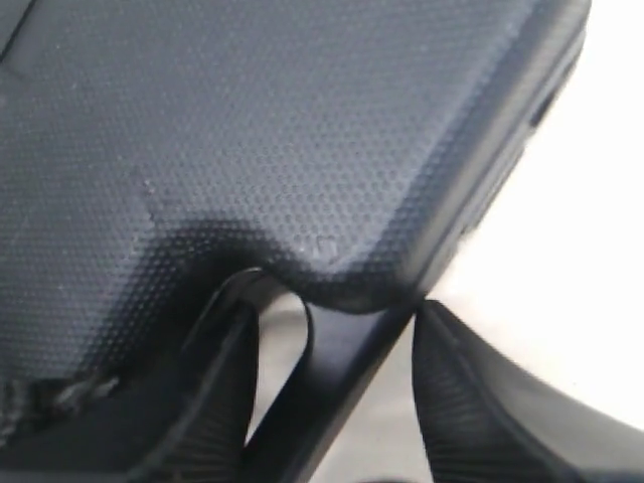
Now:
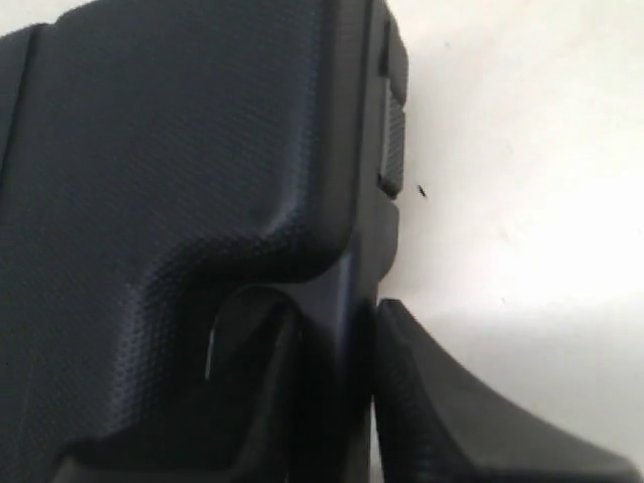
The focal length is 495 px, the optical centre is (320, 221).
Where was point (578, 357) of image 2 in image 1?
out of view
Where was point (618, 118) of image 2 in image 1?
out of view
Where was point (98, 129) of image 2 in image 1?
out of view
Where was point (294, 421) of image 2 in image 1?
on the gripper
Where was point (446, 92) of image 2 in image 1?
out of view
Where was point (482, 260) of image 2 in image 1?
out of view
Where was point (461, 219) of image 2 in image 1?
out of view
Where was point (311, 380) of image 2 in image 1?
on the gripper
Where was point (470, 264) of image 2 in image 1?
out of view
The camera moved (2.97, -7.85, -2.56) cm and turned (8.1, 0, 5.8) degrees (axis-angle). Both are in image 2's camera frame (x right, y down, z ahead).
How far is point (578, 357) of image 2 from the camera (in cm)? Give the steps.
Same point in image 1: out of view, so can't triangulate
Depth by eye ~ 14.4 cm
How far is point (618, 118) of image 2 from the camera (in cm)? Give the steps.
Same point in image 1: out of view, so can't triangulate
Depth by eye ~ 15.3 cm
